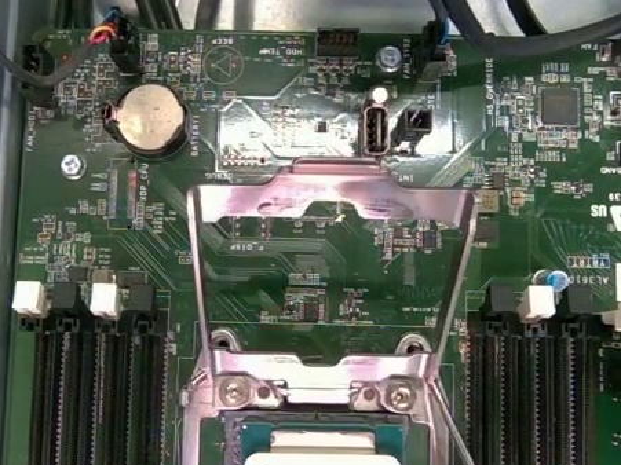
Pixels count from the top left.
(1) Give me the depth of the spot at pixel column 299, row 435.
(A) 147 millimetres
(B) 303 millimetres
Solution: (A)
(2) What's the spatial distance between the spot at pixel column 225, row 285 and the spot at pixel column 125, row 425?
(A) 49 millimetres
(B) 22 millimetres
Solution: (A)
(3) Give me the direct distance from the spot at pixel column 178, row 161 to the spot at pixel column 522, row 450.
(A) 129 millimetres
(B) 74 millimetres
(C) 226 millimetres
Solution: (A)
(4) In this picture, how far from the camera is the spot at pixel column 178, row 161?
(A) 34 millimetres
(B) 164 millimetres
(C) 74 millimetres
Solution: (B)
(5) At what distance from the camera does the spot at pixel column 522, row 450 appear?
(A) 83 millimetres
(B) 152 millimetres
Solution: (B)
(6) What is the depth value of the spot at pixel column 125, row 425?
(A) 316 millimetres
(B) 70 millimetres
(C) 148 millimetres
Solution: (C)
